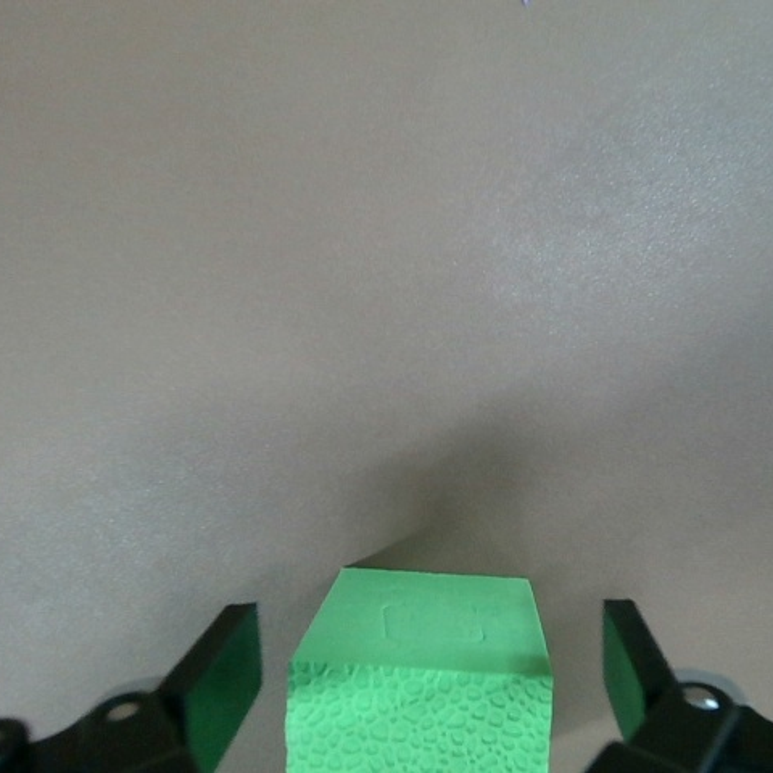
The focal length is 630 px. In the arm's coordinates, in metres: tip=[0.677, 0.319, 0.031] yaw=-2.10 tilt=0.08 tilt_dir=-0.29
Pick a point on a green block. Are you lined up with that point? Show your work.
Green block: pixel (421, 672)
Where the gripper would land: (431, 615)
Offset right in the picture ≈ 0.000 m
Offset up in the picture ≈ -0.002 m
Picture right, in the arm's axes = (cos(yaw), sin(yaw)) = (cos(-2.10), sin(-2.10)) = (-0.505, -0.863)
Picture up, in the arm's axes = (-sin(yaw), cos(yaw)) = (0.863, -0.505)
Move = offset right × picture right + offset up × picture up = 0.000 × (-0.505, -0.863) + (-0.002) × (0.863, -0.505) = (-0.002, 0.001) m
New position = tip + move = (0.677, 0.319) + (-0.002, 0.001) = (0.675, 0.320) m
Length of the move = √((-0.002)² + 0.001²) = 0.002 m
Lined up (within 0.02 m)? 0.002 < 0.02, so yes
